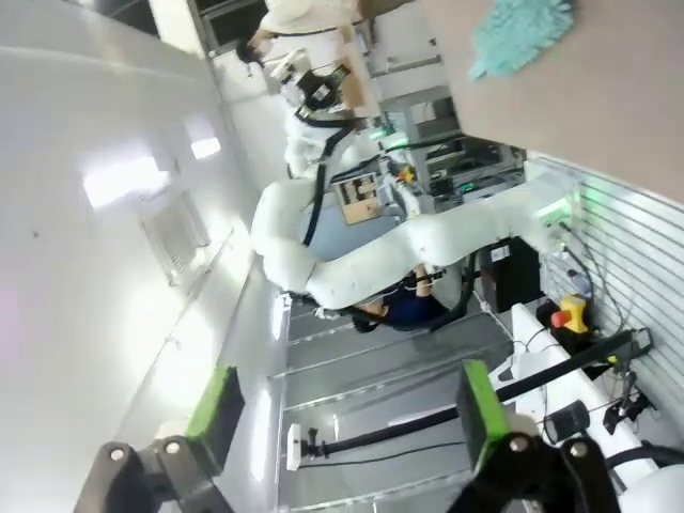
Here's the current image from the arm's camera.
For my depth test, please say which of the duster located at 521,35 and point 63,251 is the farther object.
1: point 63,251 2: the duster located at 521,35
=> 1
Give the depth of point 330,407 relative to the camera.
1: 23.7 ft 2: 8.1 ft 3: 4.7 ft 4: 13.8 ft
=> 4
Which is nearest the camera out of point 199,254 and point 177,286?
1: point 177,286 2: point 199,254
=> 1
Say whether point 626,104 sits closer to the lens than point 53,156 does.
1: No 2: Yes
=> 2
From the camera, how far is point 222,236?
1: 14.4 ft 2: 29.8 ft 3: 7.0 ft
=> 1
